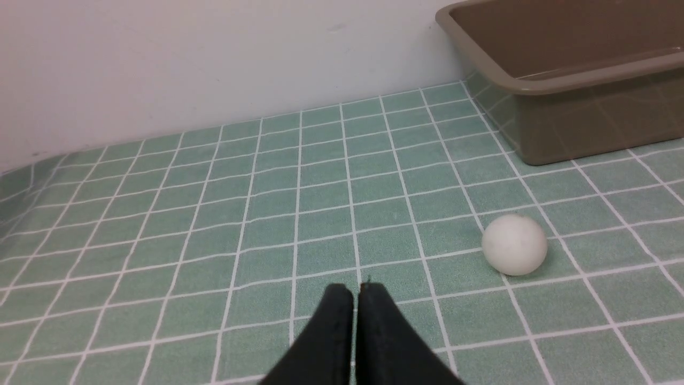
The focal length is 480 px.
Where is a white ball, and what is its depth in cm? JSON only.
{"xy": [514, 238], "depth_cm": 30.6}
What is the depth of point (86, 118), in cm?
54.8
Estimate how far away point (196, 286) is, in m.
0.35
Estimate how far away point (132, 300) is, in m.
0.35
